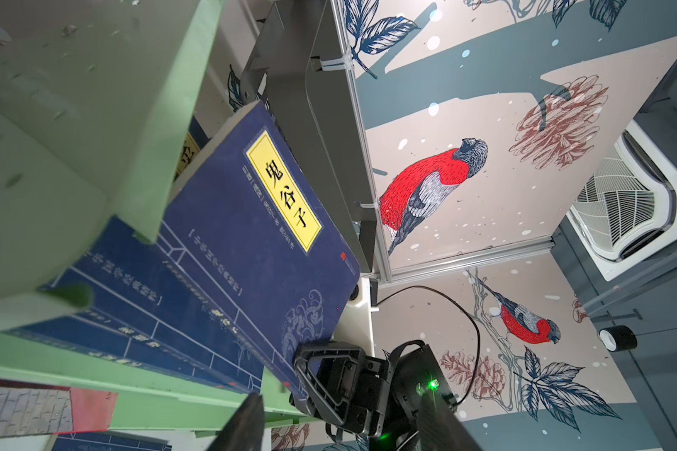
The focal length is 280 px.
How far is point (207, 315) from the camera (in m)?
0.182
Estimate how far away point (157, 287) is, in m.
0.148
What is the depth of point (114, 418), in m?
0.273
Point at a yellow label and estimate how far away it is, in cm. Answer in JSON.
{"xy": [299, 216], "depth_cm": 20.8}
